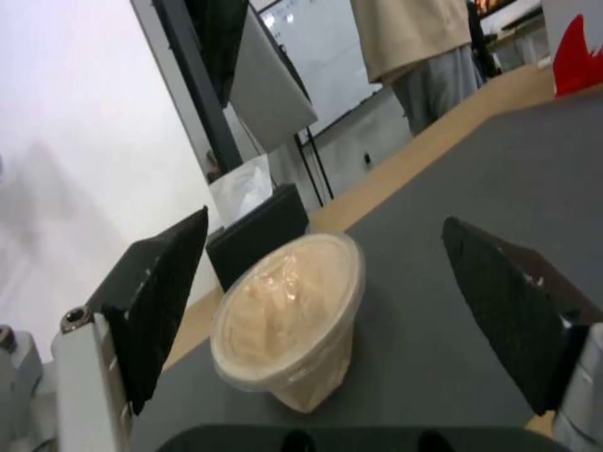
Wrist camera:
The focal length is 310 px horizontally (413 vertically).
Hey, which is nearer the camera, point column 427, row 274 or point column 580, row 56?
point column 427, row 274
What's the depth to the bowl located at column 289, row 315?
0.36m
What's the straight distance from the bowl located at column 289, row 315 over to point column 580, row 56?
0.55m
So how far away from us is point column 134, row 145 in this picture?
0.67m
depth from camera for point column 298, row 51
2.75m
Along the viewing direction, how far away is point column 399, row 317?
0.30m
